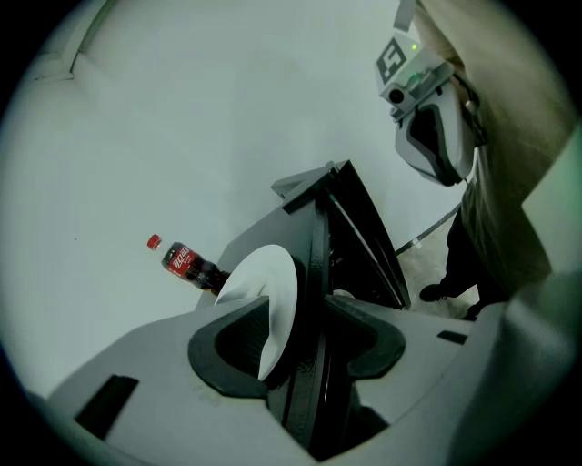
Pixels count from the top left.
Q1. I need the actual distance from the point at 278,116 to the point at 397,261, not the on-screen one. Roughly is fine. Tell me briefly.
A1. Somewhere around 0.63 metres.

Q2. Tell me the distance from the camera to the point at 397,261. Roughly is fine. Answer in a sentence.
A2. It's 0.35 metres away.

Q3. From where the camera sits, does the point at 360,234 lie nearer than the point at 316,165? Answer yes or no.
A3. Yes

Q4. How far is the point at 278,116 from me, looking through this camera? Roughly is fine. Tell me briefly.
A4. Depth: 0.40 metres.

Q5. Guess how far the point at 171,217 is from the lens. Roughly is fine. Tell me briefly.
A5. Around 0.47 metres.

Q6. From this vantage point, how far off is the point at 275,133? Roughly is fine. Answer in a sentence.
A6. The camera is 0.44 metres from the point at 275,133.

